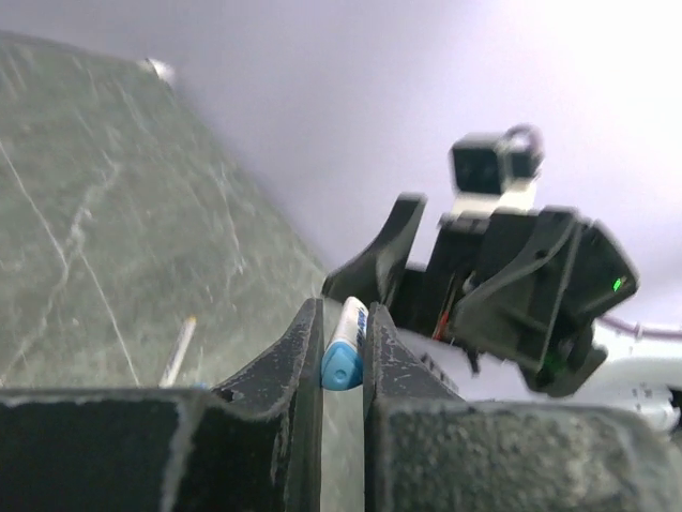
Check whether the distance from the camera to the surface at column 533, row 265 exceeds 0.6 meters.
No.
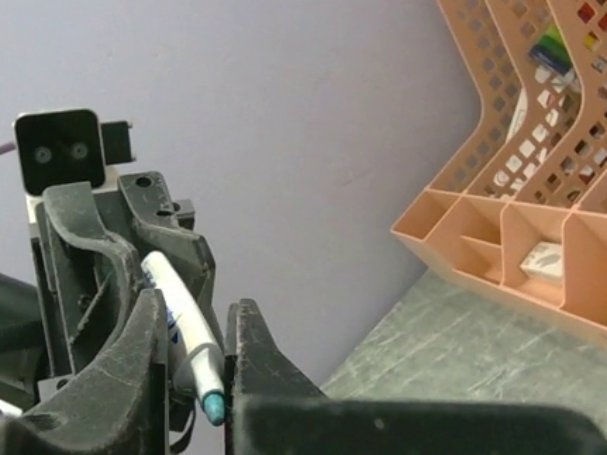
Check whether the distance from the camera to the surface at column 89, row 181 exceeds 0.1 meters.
Yes.
